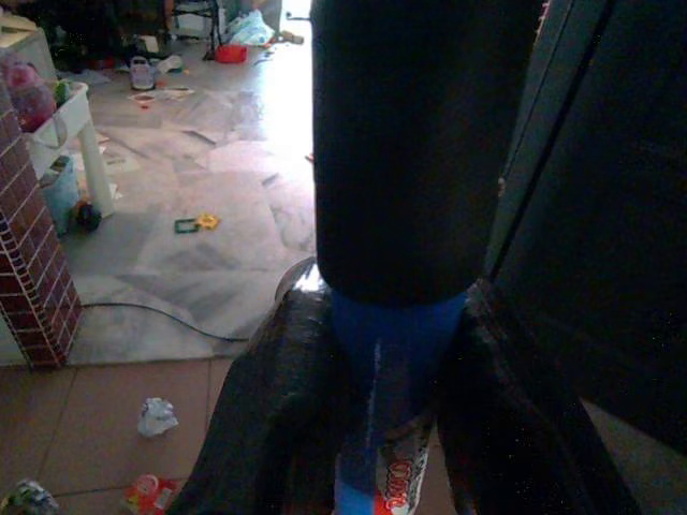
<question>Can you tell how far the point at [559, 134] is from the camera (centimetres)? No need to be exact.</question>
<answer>About 88 cm</answer>
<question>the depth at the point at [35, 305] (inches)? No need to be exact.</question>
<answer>About 35 in</answer>
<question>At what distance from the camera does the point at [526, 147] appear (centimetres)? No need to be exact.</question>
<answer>About 90 cm</answer>
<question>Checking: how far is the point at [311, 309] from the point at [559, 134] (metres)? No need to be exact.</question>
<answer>About 0.95 m</answer>
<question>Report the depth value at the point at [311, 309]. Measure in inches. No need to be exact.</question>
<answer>About 3 in</answer>
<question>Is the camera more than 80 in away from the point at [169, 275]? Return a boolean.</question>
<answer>False</answer>
